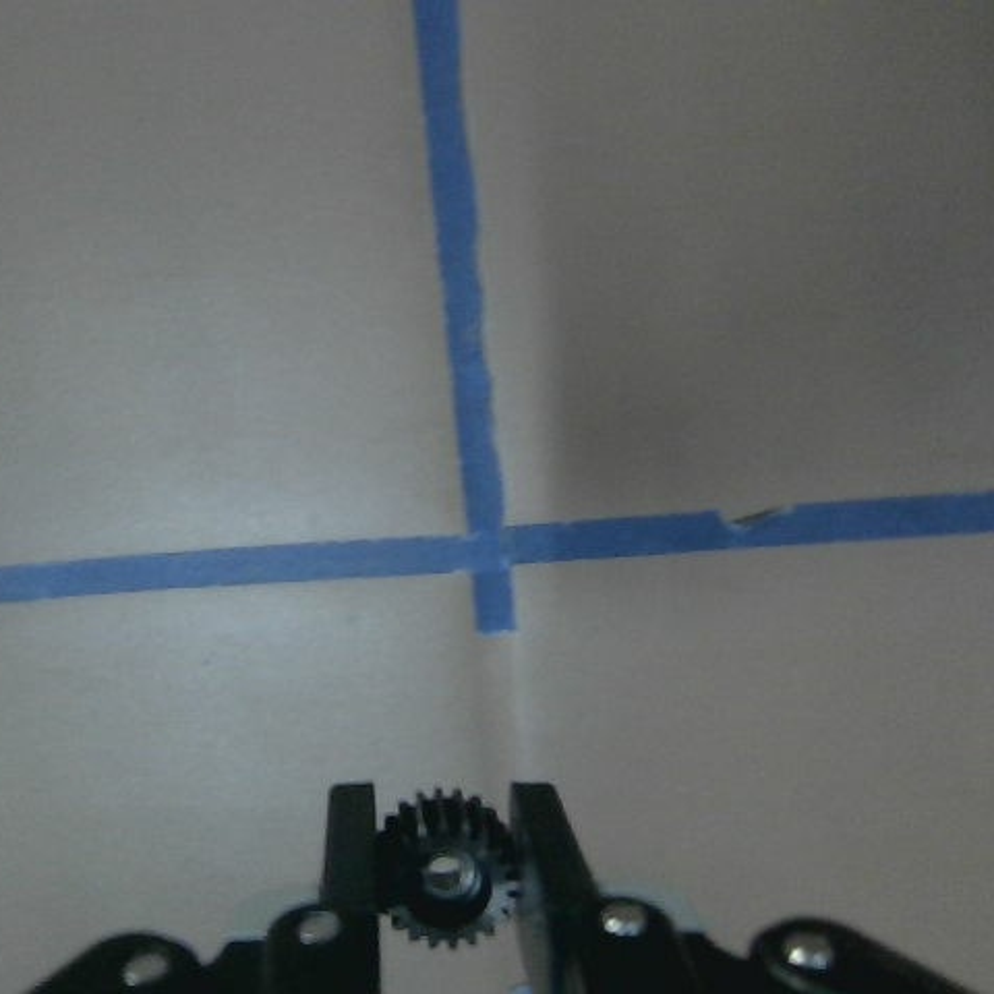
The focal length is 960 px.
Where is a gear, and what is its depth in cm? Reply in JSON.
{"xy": [446, 868], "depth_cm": 13.9}
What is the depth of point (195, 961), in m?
0.104
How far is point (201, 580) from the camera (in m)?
0.249
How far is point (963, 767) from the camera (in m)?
0.233
